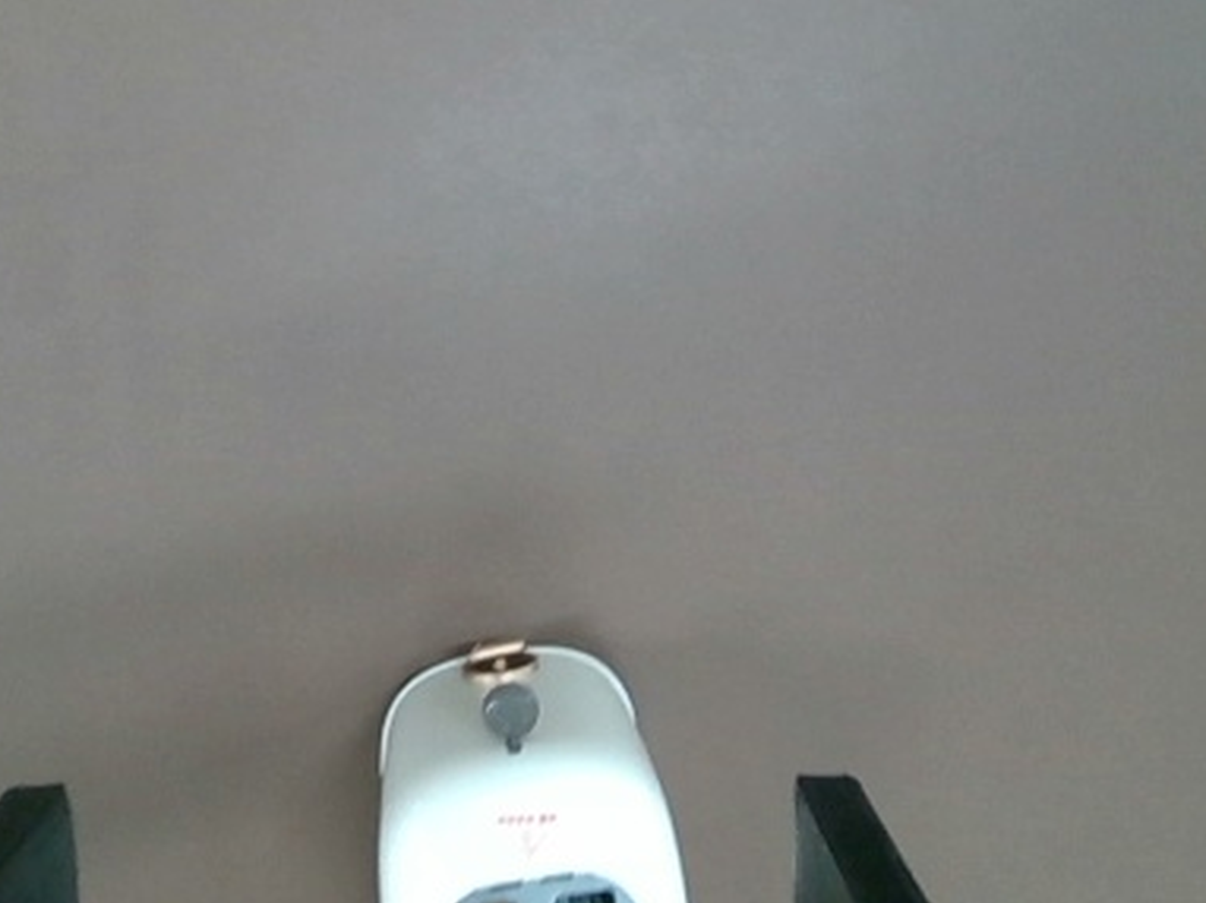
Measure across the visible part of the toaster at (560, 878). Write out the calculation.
True size ≈ 13.0 cm
Edges: (379, 897), (681, 867)
Apparent size = sqrt((681 - 379)^2 + (897 - 867)^2) = 303 px
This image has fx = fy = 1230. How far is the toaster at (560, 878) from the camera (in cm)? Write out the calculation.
Depth = focal length * true size / apparent size = 1230 * 13.0 / 303 = 52.8 cm
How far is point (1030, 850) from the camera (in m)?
0.693
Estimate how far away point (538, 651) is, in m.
0.650
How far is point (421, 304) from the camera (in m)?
0.654
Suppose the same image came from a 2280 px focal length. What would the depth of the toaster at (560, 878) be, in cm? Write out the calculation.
Depth = focal length * true size / apparent size = 2280 * 13.0 / 303 = 97.8 cm
